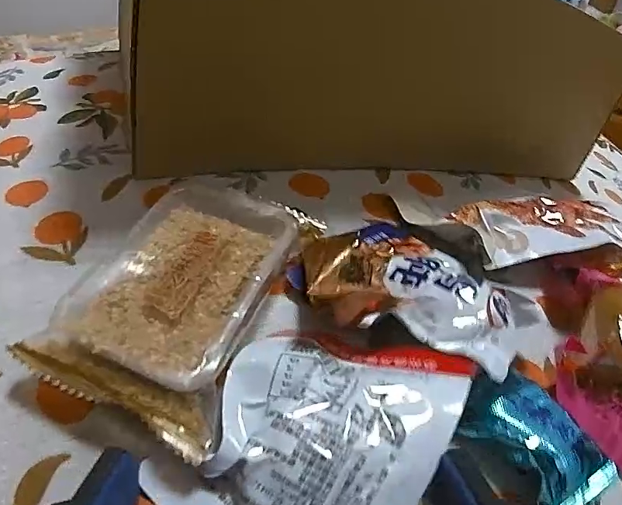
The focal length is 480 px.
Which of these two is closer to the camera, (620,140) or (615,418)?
(615,418)

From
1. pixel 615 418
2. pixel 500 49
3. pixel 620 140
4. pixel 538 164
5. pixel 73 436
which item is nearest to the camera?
pixel 73 436

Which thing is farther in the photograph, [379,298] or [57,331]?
[379,298]

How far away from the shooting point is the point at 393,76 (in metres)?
0.212

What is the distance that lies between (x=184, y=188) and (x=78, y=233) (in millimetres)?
47

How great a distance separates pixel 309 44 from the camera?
0.187m

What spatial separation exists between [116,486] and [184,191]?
0.113 metres

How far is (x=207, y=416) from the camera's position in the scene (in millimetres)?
114

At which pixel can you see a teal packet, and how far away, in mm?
(534, 445), 126 mm

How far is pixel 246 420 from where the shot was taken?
116 millimetres

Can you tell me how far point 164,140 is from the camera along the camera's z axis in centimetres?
19.7

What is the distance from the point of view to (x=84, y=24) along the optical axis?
1.704 m

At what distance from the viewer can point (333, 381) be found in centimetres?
12.4

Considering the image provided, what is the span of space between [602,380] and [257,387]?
0.419 feet

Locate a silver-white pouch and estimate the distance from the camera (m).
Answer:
(325, 461), 0.109 m

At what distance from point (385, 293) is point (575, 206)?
0.540 feet

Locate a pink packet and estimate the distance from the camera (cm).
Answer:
(612, 375), 14.8 cm

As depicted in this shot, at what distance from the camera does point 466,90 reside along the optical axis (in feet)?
0.761

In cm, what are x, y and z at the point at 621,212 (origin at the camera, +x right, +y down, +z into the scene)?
(24.2, -4.1, 31.7)

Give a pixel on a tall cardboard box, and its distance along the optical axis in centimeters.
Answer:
(356,50), 19.6 centimeters

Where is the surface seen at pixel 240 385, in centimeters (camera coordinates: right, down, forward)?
(-1.9, 3.5, 12.2)
